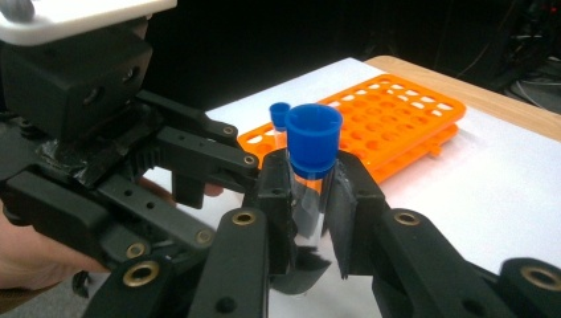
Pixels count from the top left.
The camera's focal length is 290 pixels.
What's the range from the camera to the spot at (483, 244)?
24.6cm
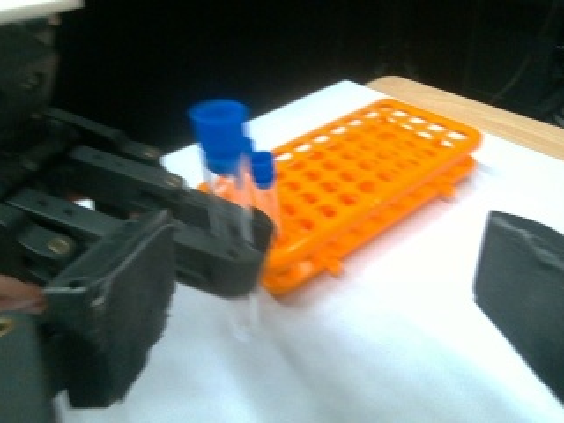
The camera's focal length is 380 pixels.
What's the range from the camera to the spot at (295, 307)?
28.4cm
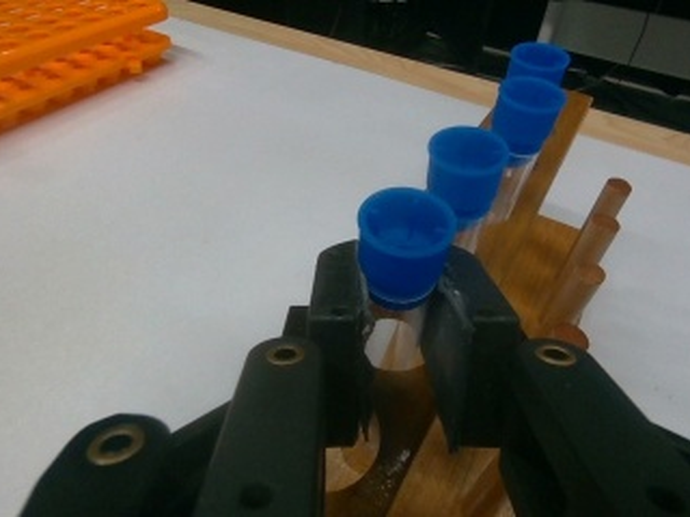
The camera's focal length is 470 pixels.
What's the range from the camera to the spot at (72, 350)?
20.5cm
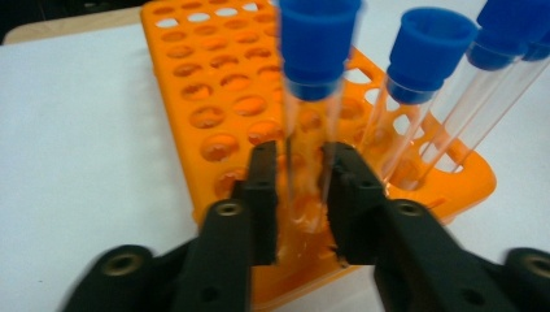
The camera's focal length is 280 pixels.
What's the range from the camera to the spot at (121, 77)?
24.4cm
